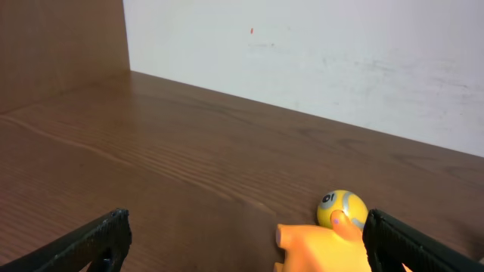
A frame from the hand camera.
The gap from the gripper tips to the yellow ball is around 22.1 cm.
